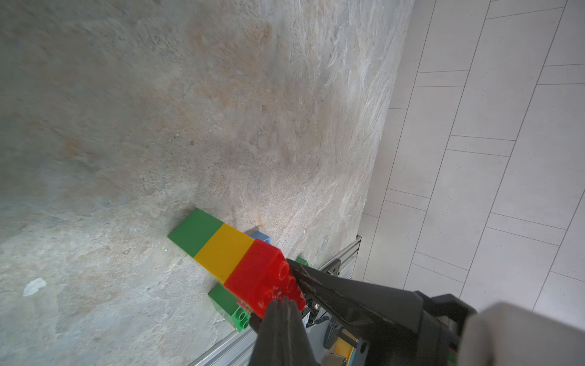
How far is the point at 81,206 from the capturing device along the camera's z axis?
0.114 metres

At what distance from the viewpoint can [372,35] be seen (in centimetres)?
37.9

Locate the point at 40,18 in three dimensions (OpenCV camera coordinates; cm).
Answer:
(-10.6, -7.1, 8.9)

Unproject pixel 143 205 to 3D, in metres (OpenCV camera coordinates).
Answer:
(-0.096, 0.008, 0.139)

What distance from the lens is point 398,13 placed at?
47.5cm

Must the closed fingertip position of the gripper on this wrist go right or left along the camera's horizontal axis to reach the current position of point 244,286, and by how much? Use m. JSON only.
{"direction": "left", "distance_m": 0.022}

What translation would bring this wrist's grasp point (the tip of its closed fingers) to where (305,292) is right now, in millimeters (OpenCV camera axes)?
(14, 11, 40)

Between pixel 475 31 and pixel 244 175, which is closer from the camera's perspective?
pixel 244 175

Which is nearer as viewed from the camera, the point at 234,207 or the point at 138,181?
the point at 138,181

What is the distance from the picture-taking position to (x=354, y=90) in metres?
0.376

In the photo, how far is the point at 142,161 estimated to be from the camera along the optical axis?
13.3 centimetres

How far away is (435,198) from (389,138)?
21.1 centimetres

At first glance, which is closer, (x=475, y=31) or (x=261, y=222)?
(x=261, y=222)

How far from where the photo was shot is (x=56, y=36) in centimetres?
9.3

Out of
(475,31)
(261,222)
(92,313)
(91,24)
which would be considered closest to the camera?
(91,24)

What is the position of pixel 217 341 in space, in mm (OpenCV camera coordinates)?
(-77, 162, 238)

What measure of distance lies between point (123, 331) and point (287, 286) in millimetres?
130

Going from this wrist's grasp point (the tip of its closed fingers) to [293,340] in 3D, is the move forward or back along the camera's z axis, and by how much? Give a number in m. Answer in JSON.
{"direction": "back", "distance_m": 0.029}

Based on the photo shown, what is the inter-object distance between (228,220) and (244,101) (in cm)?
10.7

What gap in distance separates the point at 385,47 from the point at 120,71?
52.9cm

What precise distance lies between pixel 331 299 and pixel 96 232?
0.149 meters

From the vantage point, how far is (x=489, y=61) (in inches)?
20.13

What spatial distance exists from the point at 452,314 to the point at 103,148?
0.700ft

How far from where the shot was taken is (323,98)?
0.967ft

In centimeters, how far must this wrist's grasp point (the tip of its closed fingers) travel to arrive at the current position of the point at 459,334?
9.3

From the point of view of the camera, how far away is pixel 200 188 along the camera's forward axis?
0.562 ft

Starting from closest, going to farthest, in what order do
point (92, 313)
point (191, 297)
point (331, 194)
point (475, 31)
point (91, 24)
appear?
point (91, 24) < point (92, 313) < point (191, 297) < point (331, 194) < point (475, 31)
